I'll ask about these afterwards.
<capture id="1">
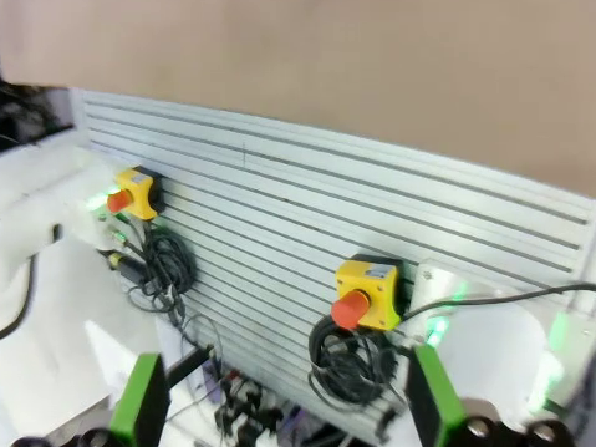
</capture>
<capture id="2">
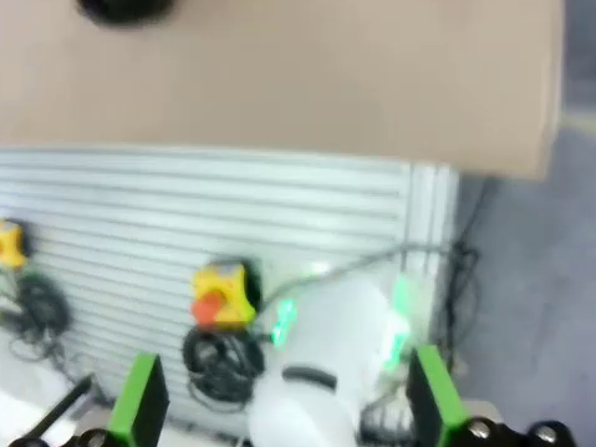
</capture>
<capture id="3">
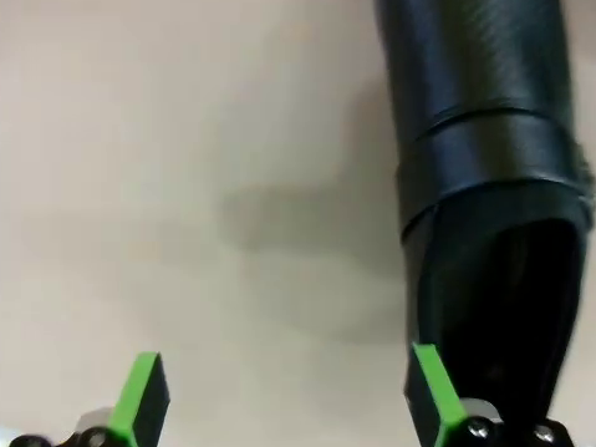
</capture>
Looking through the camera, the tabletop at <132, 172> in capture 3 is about 22.9 cm away.
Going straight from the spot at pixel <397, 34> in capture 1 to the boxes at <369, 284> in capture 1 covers 31.6 cm.
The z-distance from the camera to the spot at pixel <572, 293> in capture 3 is 14.4 cm.
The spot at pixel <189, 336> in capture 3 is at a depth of 26.7 cm.
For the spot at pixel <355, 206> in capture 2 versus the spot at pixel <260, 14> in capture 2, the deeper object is the spot at pixel <355, 206> in capture 2.
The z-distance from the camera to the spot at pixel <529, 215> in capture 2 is 124.5 cm.
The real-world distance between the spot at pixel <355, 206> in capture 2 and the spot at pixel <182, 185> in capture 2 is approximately 25.2 cm.
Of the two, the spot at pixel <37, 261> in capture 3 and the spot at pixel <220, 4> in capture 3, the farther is the spot at pixel <37, 261> in capture 3.
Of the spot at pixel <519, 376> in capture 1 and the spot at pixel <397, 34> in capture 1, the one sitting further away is the spot at pixel <519, 376> in capture 1.
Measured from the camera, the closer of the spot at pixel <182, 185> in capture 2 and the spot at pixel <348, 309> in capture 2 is the spot at pixel <348, 309> in capture 2.
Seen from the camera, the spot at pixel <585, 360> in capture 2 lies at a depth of 134.5 cm.
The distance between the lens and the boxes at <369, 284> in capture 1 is 54.8 cm.
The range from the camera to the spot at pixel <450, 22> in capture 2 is 33.7 cm.
